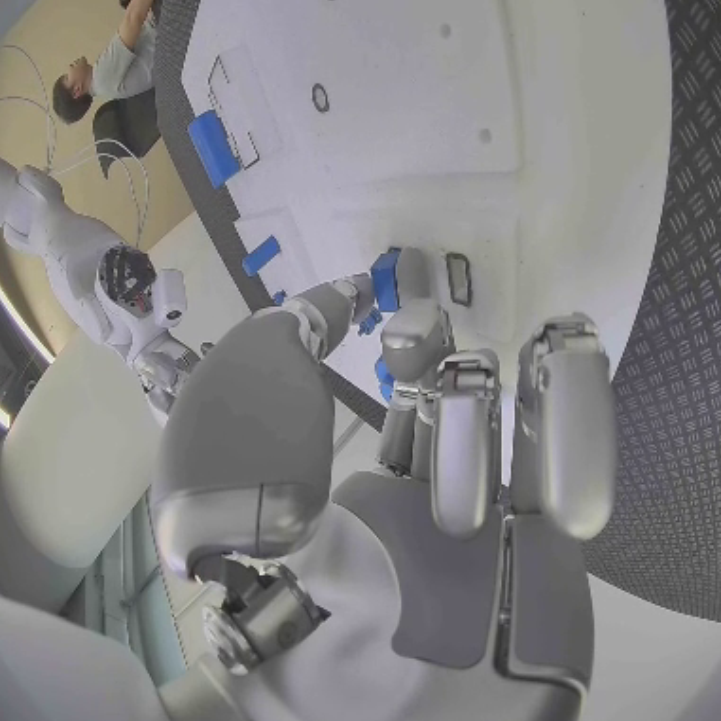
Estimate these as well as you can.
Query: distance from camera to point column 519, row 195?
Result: roughly 0.070 metres
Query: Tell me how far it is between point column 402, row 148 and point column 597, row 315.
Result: roughly 0.092 metres
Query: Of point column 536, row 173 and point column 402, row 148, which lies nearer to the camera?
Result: point column 536, row 173
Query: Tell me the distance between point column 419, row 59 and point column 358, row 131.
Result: roughly 0.040 metres
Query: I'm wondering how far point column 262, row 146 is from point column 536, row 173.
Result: roughly 0.157 metres
